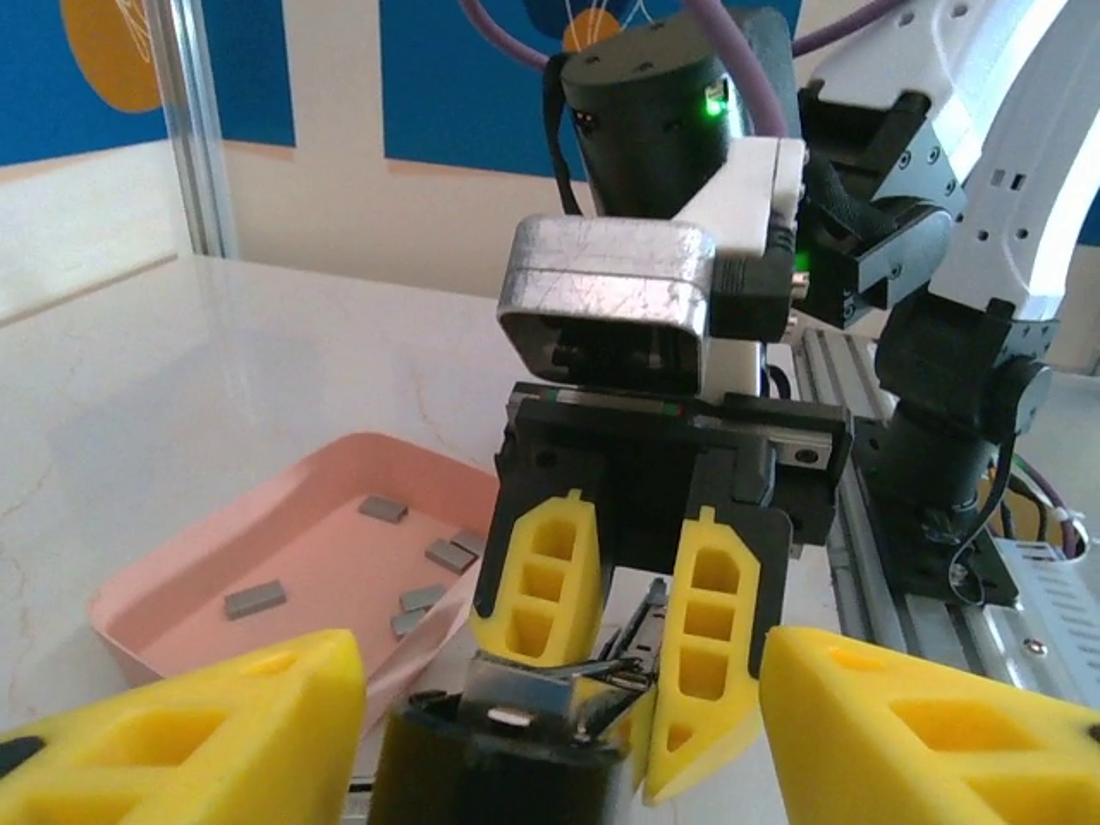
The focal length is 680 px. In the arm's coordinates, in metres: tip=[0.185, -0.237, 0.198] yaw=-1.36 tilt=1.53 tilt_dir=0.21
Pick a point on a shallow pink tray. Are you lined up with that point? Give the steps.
Shallow pink tray: at (341, 562)
Where the gripper would land, going straight down: below the image
Error right in the image ≈ -0.112 m
Error up in the image ≈ 0.221 m
Image right, in the arm's axes = (cos(yaw), sin(yaw)) = (cos(-1.36), sin(-1.36)) = (0.209, -0.978)
Image up, in the arm's axes = (-sin(yaw), cos(yaw)) = (0.978, 0.209)
Move = error right * image right + error up * image up = -0.112 * (0.209, -0.978) + 0.221 * (0.978, 0.209) = (0.193, 0.156) m
Target = tip + move = (0.185, -0.237) + (0.193, 0.156) = (0.378, -0.081) m
Distance to move = sqrt(0.193^2 + 0.156^2) = 0.248 m
Lined up (within 0.02 m)? 0.248 >= 0.02, so no
